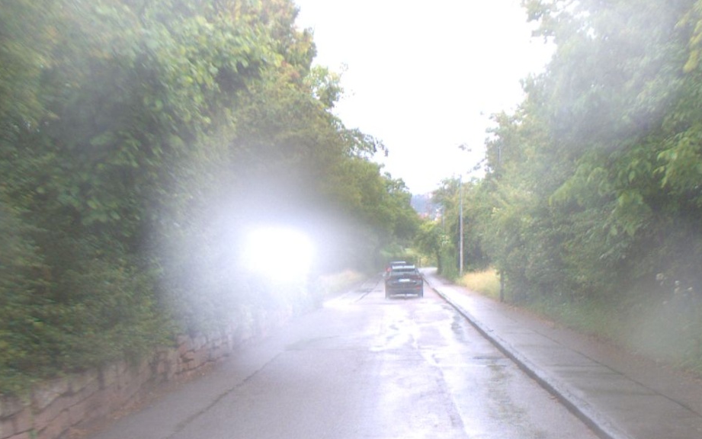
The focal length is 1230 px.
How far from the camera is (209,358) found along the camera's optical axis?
1852cm

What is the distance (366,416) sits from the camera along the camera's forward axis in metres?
13.1

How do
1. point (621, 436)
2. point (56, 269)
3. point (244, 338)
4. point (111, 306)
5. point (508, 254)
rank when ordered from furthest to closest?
point (508, 254)
point (244, 338)
point (111, 306)
point (56, 269)
point (621, 436)

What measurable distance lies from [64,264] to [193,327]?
5985 millimetres

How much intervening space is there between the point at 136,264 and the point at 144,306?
1.62 feet

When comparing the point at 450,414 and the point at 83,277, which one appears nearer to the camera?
the point at 83,277

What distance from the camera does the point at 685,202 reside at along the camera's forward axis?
1732 centimetres

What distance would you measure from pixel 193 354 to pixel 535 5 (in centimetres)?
684

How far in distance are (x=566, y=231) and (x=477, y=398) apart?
12240mm

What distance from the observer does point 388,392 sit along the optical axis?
1613 centimetres

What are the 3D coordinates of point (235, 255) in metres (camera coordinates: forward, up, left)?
(19.95, -0.56, 1.85)

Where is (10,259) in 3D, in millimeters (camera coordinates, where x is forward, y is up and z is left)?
(10293, -314, 2783)

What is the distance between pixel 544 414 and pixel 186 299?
5.57 m

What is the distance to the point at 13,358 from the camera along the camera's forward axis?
995 cm

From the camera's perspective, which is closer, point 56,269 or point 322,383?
point 56,269

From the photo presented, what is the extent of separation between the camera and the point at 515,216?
1341 inches

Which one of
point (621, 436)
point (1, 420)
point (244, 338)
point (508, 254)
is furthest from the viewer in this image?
point (508, 254)

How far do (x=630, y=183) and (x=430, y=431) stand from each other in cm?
647

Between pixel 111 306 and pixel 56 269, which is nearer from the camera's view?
pixel 56 269

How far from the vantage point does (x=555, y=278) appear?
1154 inches

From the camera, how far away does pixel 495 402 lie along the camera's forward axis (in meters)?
14.3

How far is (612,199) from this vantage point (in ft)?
62.8

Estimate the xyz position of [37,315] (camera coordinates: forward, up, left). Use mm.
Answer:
(10463, -768, 2609)
